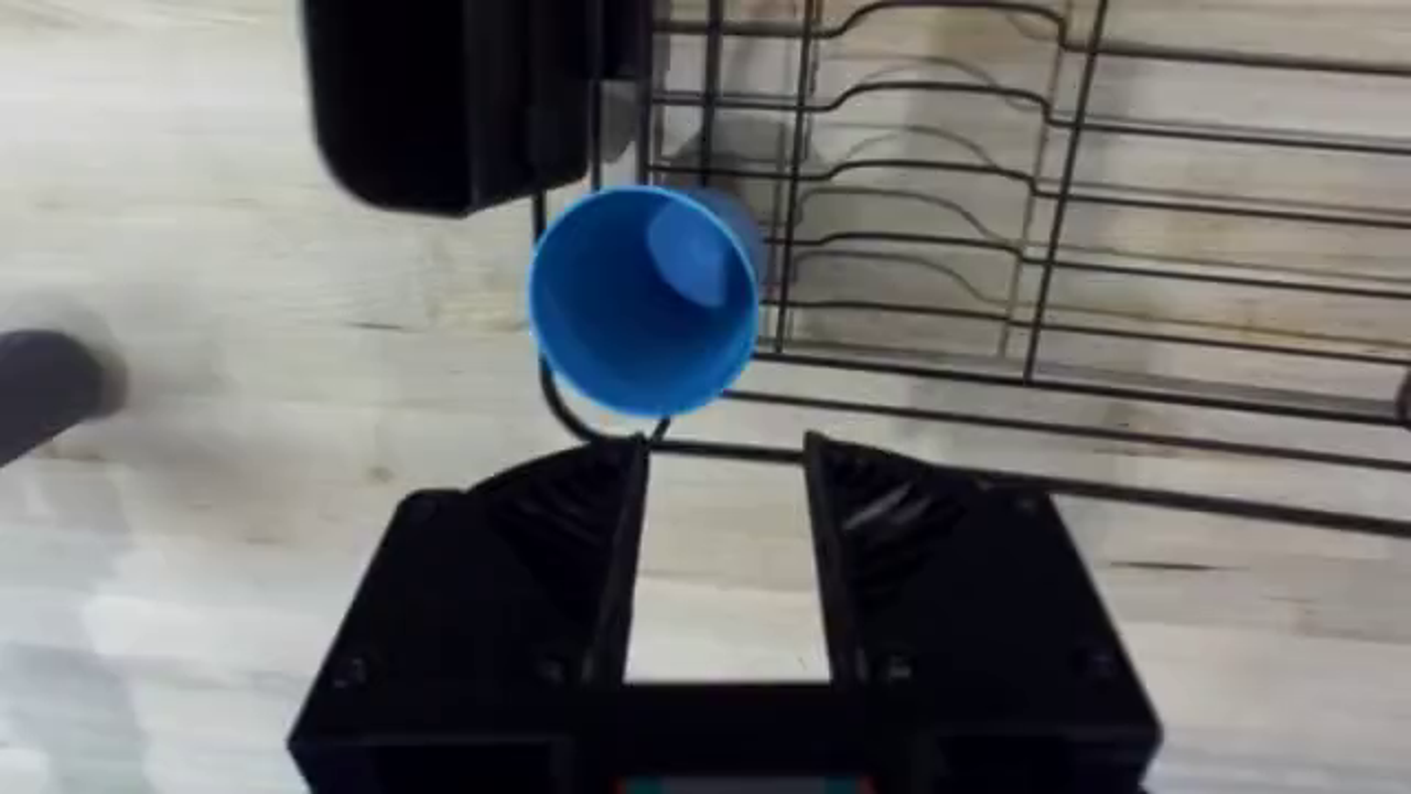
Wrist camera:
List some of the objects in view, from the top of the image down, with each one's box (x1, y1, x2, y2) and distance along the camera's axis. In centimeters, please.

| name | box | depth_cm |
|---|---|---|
| black wire dish rack | [591, 0, 1411, 538] | 33.9 |
| blue plastic cup | [529, 185, 765, 417] | 33.8 |
| black cylindrical object | [0, 331, 106, 465] | 40.5 |

